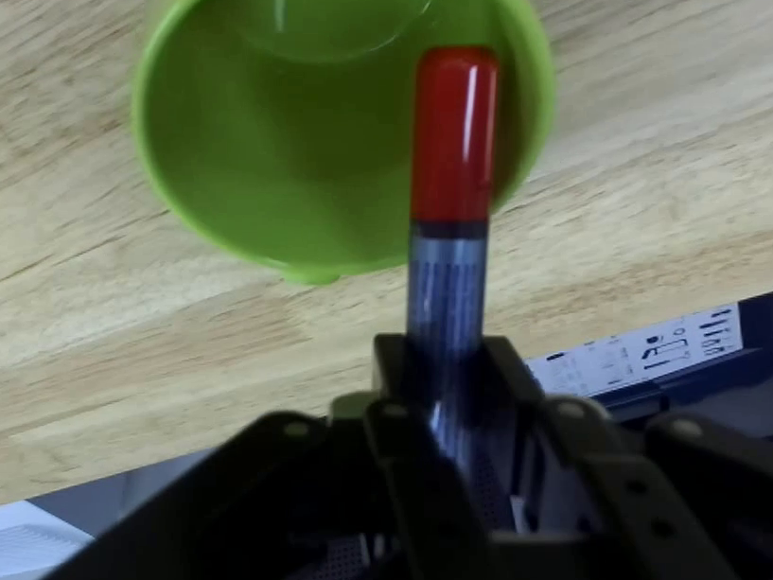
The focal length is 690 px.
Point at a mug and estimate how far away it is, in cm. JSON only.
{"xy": [289, 148], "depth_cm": 19.4}
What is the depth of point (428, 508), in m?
0.093
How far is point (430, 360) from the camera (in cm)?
15.7
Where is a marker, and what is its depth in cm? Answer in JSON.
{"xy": [448, 260], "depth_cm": 15.1}
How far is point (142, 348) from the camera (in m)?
0.359
